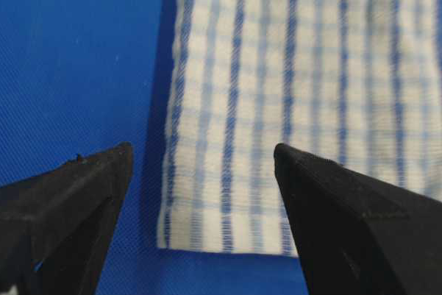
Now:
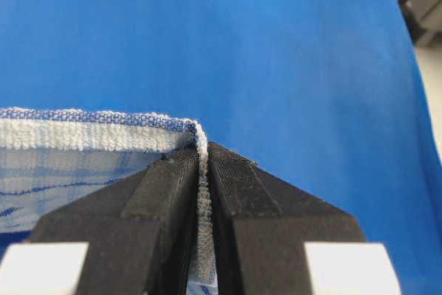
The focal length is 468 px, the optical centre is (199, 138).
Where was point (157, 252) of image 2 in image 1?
on the gripper
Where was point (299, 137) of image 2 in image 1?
out of view
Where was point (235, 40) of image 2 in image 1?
out of view
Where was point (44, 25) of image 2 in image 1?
out of view
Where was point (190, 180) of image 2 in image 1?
on the gripper
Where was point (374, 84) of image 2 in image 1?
out of view
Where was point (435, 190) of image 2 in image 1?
out of view
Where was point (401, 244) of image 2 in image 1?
out of view
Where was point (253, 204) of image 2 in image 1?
on the gripper
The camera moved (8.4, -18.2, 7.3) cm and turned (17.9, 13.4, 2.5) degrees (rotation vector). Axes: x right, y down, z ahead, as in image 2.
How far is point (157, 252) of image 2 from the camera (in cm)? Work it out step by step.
Match in image 1: it moves with the camera, so can't triangulate
Estimated depth ≈ 8.5 cm
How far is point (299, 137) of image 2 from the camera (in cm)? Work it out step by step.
Match in image 1: out of view, so can't triangulate
Estimated depth ≈ 34.7 cm
